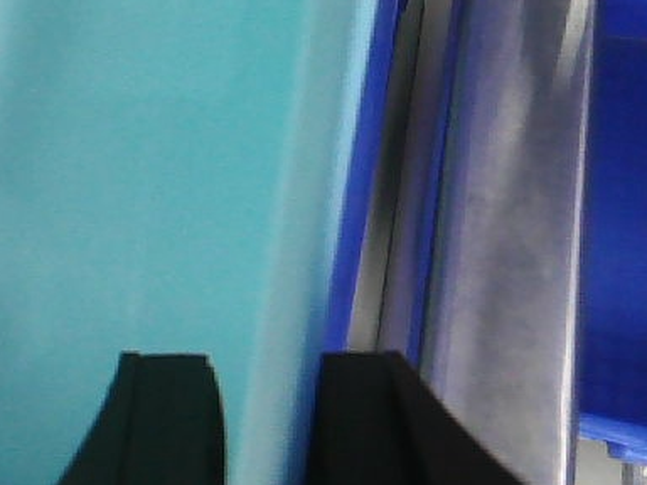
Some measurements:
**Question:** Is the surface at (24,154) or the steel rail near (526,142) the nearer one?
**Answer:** The surface at (24,154).

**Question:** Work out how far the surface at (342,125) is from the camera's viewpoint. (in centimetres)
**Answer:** 12.8 centimetres.

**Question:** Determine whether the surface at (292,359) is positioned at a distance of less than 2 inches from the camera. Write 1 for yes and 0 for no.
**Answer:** 0

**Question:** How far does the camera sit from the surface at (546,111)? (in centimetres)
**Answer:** 25.0 centimetres.

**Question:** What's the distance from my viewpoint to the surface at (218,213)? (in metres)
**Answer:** 0.204 metres.

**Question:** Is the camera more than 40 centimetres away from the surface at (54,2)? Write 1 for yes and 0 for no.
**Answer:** 0

